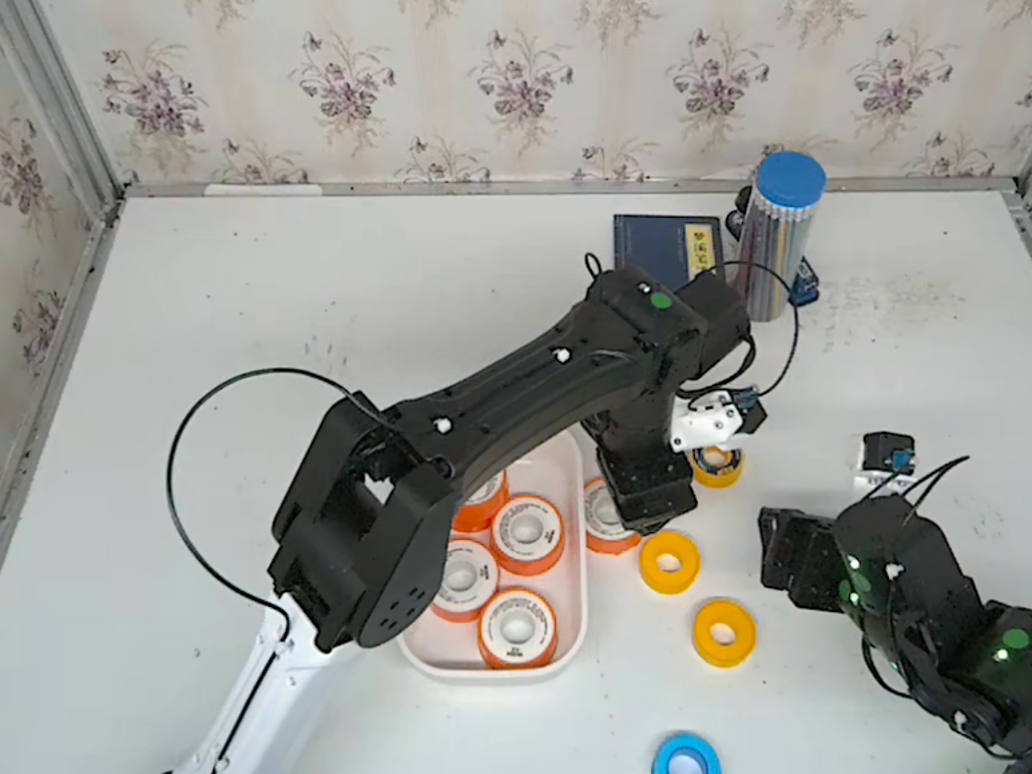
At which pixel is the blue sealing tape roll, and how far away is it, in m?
(686, 771), 0.802 m
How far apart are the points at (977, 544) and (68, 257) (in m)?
1.073
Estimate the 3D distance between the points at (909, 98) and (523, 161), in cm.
48.3
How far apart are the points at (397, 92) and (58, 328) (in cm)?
48.9
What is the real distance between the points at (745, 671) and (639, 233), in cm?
51.9
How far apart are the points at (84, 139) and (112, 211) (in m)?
0.103
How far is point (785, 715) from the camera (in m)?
0.836
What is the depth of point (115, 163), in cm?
123.4
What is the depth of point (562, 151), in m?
1.232
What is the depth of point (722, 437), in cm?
82.8
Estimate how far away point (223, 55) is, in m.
1.128
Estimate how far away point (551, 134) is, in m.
1.225
